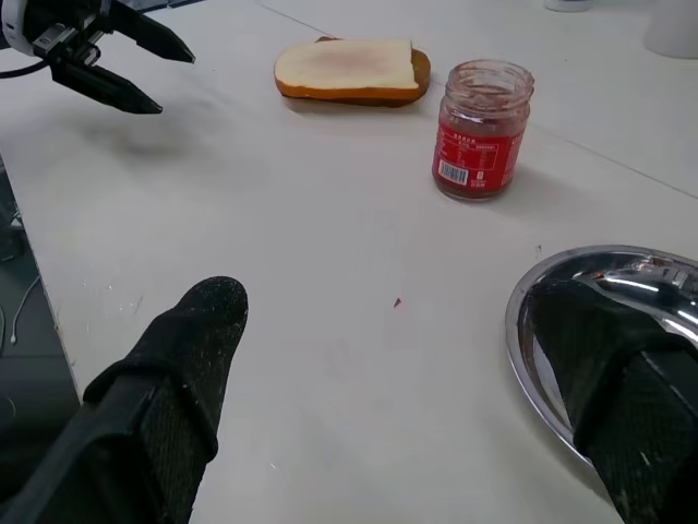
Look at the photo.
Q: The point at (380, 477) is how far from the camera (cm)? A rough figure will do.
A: 19
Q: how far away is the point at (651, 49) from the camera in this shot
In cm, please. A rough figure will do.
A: 47
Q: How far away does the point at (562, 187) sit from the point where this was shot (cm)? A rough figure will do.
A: 32
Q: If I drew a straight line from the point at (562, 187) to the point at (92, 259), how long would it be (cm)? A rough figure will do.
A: 33
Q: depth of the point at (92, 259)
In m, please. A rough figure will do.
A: 0.28
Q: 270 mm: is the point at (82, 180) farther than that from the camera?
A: Yes.
